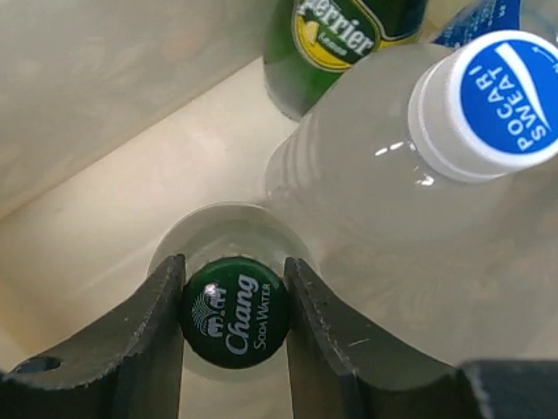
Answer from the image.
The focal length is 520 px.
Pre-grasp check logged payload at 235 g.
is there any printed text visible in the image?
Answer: Yes, there is.
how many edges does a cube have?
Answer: 12 edges
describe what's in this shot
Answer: A dark gripper is closed around a clear bottle with a green cap inside a pale bin, next to a Pocari Sweat bottle and a green Perrier container.
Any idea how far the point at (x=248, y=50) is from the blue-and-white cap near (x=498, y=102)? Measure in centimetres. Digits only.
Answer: 20.3
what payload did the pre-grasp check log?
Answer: The pre-grasp check logged 235 g.
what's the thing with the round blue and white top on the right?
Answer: A Pocari Sweat bottle
